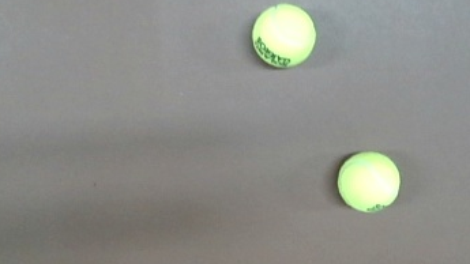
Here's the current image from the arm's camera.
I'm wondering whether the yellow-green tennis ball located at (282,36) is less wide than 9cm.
Yes.

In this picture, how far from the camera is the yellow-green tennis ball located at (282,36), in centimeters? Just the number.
54.8

